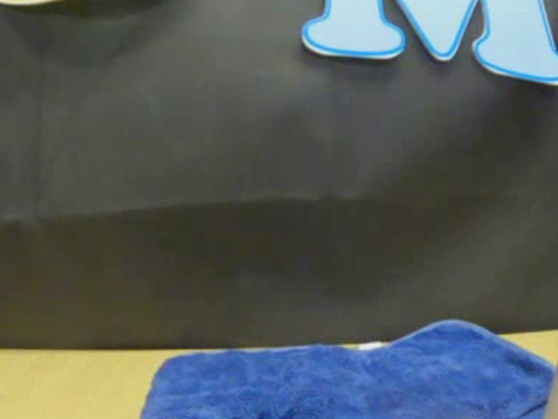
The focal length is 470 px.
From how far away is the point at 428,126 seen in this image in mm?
544

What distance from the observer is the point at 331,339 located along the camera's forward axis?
1.823 feet

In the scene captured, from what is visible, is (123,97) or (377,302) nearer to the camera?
(123,97)

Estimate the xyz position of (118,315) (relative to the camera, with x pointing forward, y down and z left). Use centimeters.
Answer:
(51.8, 13.7, 19.4)

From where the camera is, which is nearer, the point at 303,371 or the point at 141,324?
the point at 303,371

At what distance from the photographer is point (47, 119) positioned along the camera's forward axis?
0.480m

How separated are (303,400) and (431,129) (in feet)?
1.287

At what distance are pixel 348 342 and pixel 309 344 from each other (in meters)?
0.051

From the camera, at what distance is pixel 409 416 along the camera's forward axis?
1.019ft

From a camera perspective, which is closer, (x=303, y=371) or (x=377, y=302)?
(x=303, y=371)

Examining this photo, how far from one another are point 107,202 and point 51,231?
7.8cm

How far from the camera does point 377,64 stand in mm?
533

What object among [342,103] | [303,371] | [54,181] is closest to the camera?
[303,371]

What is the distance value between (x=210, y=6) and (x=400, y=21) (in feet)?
0.747

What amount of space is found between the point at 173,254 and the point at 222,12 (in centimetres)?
33.1

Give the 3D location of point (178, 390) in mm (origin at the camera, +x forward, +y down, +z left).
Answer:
(364, 174, 88)

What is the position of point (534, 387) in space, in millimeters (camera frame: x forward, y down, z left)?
(329, 164, -224)

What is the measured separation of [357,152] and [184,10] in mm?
281

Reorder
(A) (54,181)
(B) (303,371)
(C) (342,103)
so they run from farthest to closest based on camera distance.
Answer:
1. (C) (342,103)
2. (A) (54,181)
3. (B) (303,371)

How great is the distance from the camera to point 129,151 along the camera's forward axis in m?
0.499

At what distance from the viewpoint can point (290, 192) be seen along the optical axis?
529mm

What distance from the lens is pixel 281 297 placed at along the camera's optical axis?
0.541 metres

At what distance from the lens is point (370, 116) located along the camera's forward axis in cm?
53.5
